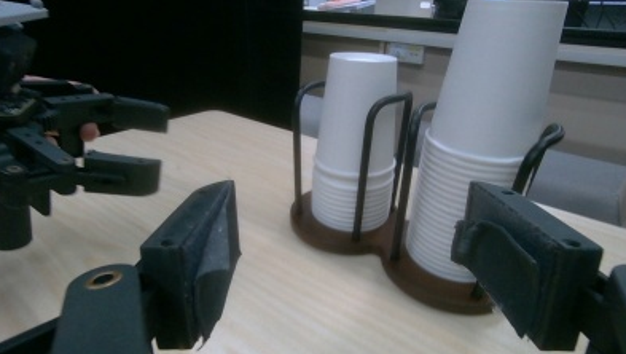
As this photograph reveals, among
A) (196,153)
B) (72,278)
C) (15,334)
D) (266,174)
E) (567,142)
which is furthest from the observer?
(567,142)

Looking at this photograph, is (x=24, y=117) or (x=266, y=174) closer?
(x=24, y=117)

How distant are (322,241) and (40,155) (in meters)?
0.20

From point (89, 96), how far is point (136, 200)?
5.44 inches

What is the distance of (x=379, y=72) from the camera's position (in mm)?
261

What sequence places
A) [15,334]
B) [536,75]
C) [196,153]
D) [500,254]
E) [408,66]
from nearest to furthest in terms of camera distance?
[500,254], [536,75], [15,334], [196,153], [408,66]

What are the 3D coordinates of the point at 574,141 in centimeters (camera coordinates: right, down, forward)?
(105.6, -14.5, 137.5)

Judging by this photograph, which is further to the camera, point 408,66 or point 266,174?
point 408,66

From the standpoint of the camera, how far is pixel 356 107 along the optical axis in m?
0.27

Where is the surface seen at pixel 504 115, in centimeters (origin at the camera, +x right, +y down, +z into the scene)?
(11.3, -3.6, 20.2)

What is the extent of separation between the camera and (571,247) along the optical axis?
0.210 ft

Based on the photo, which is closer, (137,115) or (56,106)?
(56,106)

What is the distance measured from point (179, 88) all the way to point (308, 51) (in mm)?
843

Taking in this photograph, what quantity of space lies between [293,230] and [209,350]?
0.13m

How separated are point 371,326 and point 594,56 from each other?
1469 millimetres

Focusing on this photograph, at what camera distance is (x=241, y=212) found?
0.34m

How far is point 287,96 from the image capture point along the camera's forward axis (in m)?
1.58

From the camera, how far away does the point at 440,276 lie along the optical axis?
25.5cm

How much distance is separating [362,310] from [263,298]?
69mm

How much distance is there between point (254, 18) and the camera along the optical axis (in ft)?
4.85

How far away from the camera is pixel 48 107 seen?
22.9 cm

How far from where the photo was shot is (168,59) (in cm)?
134.8

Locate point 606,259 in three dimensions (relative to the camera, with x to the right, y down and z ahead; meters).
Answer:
(0.248, 0.069, 0.287)
